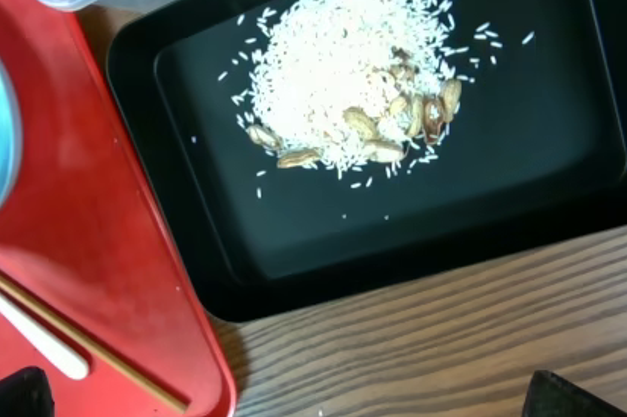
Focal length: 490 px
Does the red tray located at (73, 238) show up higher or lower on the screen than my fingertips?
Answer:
higher
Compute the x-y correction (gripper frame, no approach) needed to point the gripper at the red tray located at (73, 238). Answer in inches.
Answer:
6.1 inches left; 3.7 inches down
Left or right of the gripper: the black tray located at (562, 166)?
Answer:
right
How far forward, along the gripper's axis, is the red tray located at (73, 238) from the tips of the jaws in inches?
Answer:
~9.5 inches
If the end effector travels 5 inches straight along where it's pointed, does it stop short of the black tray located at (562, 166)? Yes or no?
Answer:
yes
